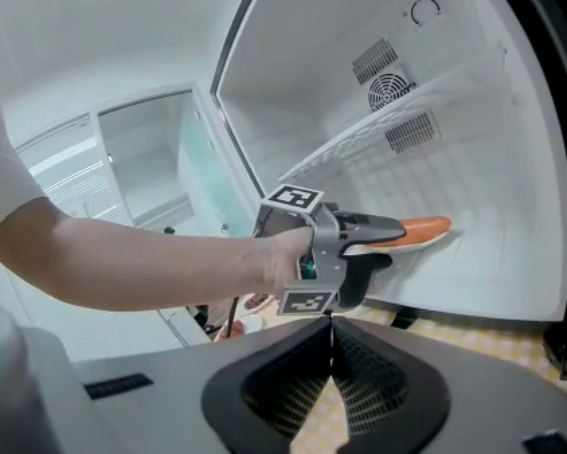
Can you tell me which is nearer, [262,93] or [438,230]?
[438,230]

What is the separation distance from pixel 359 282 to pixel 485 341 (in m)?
0.152

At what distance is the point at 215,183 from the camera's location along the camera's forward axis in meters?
2.006

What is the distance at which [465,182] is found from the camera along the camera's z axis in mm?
230

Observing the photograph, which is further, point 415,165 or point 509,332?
point 415,165

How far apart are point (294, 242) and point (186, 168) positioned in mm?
2944

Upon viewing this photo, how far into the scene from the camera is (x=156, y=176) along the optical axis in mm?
3257

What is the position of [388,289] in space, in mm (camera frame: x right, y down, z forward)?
(133, 83, 233)

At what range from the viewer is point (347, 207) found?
0.405 metres

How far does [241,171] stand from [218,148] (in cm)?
26.1

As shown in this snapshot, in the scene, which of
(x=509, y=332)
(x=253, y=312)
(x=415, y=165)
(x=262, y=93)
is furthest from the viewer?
(x=253, y=312)

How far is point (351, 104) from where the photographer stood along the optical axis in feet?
1.067

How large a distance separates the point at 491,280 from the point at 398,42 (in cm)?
34.9

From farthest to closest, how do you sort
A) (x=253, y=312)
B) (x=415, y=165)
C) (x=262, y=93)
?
1. (x=253, y=312)
2. (x=262, y=93)
3. (x=415, y=165)

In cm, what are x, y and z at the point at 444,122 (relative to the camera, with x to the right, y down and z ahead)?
(22.9, -15.9, 22.0)

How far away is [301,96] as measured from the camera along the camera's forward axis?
1.240 ft

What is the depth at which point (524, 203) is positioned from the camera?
0.160 meters

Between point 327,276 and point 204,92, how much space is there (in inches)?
77.80

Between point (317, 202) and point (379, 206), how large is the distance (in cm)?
22.1

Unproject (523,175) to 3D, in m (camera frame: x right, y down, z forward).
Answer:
(0.313, -0.072, 0.149)

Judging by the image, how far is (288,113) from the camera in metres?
0.364

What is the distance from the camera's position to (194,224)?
146.01 inches

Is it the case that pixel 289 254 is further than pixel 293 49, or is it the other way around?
pixel 293 49
